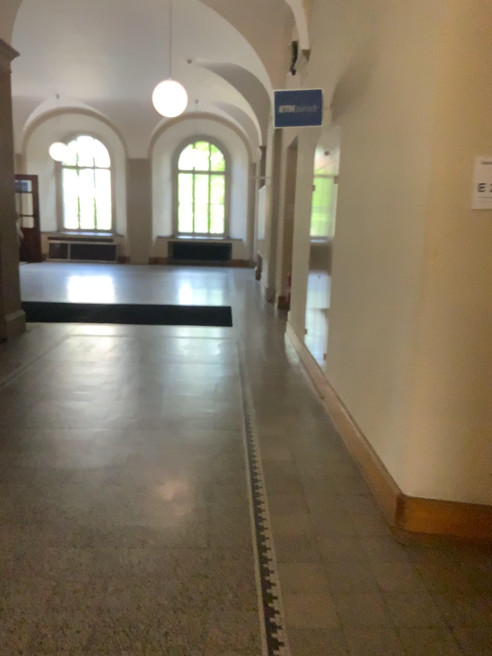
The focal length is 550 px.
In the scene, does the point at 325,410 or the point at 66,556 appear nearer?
the point at 66,556

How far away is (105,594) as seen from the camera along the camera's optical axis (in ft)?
7.06

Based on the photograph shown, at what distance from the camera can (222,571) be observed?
2311 mm

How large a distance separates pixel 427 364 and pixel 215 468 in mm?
1440

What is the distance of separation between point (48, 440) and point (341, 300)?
2.26 meters

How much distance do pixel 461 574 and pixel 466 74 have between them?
2068 millimetres

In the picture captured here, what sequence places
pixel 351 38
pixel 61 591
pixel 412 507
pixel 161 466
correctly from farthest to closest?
pixel 351 38
pixel 161 466
pixel 412 507
pixel 61 591

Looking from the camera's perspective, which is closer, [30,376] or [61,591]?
[61,591]

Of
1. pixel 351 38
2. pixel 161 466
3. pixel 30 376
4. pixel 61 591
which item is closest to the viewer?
pixel 61 591

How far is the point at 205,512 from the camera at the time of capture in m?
2.76

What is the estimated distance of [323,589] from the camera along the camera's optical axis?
222cm

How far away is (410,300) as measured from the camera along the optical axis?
8.14 feet

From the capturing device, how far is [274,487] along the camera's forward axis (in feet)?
10.0

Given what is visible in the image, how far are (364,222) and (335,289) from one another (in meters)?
0.94

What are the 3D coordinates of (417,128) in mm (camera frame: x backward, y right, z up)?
(-2441, 764, 852)

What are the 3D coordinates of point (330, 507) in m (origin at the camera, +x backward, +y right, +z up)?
(-2.85, 0.44, -0.97)

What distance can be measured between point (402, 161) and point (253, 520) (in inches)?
74.2

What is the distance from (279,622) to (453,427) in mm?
1118

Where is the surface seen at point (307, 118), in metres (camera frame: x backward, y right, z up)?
(-4.68, 0.53, 1.72)

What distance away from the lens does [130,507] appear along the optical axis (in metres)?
2.79

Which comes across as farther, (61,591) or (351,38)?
(351,38)

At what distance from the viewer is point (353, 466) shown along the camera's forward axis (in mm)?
3338

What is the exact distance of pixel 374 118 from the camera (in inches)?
126
